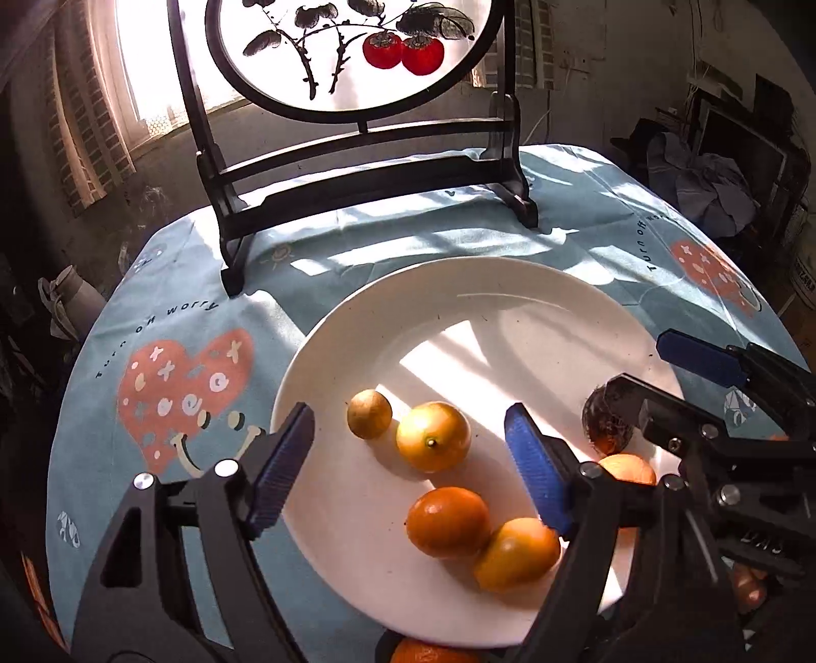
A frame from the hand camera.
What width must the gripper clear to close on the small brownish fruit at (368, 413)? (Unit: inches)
approx. 1.0 in
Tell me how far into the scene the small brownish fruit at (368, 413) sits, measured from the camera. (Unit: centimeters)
approx. 16.7 cm
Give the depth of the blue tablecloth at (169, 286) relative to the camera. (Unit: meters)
approx. 0.310 m
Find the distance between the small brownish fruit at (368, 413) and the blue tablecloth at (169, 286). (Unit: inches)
approx. 13.0 in
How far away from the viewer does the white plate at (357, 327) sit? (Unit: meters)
approx. 0.221 m
